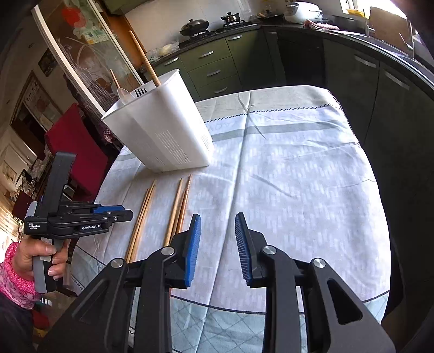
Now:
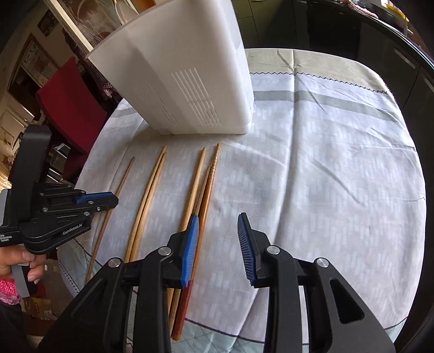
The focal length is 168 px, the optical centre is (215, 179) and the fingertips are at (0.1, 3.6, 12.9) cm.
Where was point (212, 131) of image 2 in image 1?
[187, 167]
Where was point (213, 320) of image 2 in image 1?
[190, 293]
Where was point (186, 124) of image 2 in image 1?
[169, 163]
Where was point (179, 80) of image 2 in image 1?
[160, 137]
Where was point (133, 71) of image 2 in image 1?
[133, 132]
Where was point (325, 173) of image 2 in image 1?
[261, 181]
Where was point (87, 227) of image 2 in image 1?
[103, 229]
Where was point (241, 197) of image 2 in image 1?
[204, 205]
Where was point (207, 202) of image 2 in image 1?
[183, 212]
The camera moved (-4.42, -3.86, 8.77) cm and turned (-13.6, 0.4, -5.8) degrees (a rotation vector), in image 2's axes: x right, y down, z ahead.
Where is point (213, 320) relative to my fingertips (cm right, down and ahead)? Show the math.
In image 1: (190, 293)
Lens distortion: too large to triangulate
Depth ≈ 11.8 cm
Right of the camera ≈ -0.2 cm
Down from the camera ≈ 13.5 cm
Offset = (right, down, depth) − fingertips = (-0.2, 13.5, 11.8) − (0.1, 3.6, 12.9) = (-0.3, 9.9, -1.1) cm
Between the fingers? no
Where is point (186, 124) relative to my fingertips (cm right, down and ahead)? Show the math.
In image 1: (169, 163)
Lens distortion: small
With the camera's turn undone = (169, 163) rotated by (13.6, -0.4, 5.8) degrees = (169, 116)
Shift in x = 169 − 186 = -17 px
Pixels from centre = 169 − 215 = -46 px
Depth = (focal length × move right − pixels from centre × move ahead) ÷ shift = (168 × (-4.42) − (-46) × 8.77) ÷ (-17) = (-742.56 − (-403.42)) ÷ (-17) = -339.14 ÷ (-17) = 19.9 cm
Right of the camera ≈ -3.7 cm
Down from the camera ≈ -6.9 cm
Offset = (right, down, depth) − fingertips = (-3.7, -6.9, 19.9) − (0.1, 3.6, 12.9) = (-3.8, -10.5, 7.0) cm
Between the fingers? no
